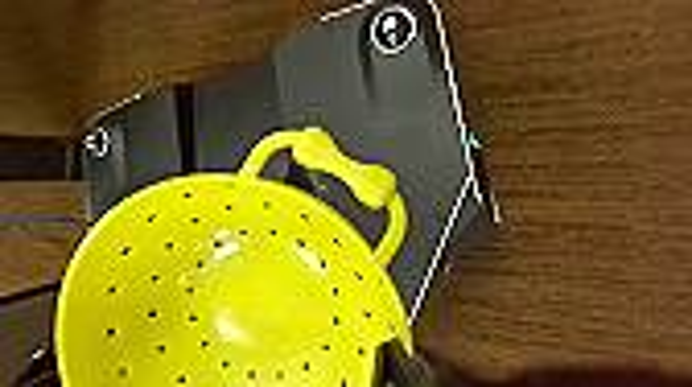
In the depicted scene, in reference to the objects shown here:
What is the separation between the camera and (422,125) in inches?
17.33

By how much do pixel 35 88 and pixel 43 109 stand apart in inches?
2.81

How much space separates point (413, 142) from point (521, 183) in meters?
0.252

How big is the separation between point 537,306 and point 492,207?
239mm

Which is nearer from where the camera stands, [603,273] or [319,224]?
[319,224]

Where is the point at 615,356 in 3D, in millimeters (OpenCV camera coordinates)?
(428, 258, 587)

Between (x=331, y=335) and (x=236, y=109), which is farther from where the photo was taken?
(x=236, y=109)

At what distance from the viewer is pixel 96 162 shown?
25.66 inches

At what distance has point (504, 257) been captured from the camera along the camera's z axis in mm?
592

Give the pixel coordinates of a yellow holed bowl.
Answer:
(228, 298)

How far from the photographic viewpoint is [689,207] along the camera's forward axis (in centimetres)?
54.8

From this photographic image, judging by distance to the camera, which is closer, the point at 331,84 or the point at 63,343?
the point at 63,343

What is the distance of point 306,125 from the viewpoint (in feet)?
1.631

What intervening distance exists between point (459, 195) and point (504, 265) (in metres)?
0.243

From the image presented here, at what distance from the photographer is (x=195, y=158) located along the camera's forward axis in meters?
0.613

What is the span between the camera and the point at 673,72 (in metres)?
0.560

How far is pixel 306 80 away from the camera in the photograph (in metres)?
0.504

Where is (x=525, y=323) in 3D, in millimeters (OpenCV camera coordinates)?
(293, 212, 605)
